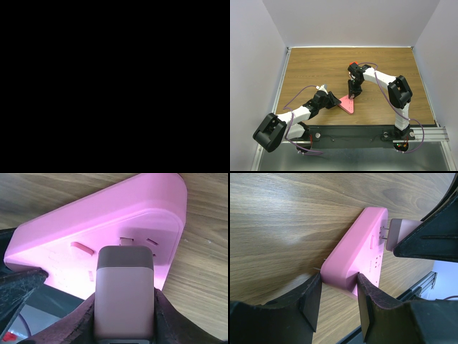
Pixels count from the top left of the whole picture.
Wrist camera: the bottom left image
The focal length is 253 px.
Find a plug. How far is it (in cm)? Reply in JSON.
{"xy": [124, 292], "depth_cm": 11.1}
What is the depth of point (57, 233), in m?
0.150
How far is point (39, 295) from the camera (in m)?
0.390
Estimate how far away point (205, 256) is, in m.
0.183
